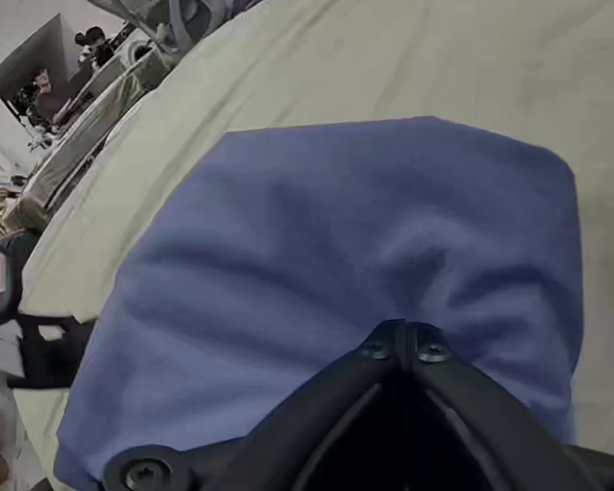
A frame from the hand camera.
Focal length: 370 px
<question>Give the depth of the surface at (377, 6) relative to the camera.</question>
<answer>36.8 centimetres</answer>
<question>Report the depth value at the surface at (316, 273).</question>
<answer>13.9 centimetres</answer>
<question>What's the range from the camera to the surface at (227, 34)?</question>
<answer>92.5 centimetres</answer>
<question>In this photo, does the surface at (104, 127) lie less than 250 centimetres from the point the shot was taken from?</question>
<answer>yep</answer>
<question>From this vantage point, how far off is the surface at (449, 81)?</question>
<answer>20.5 centimetres</answer>
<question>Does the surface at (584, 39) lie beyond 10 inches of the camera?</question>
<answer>nope</answer>
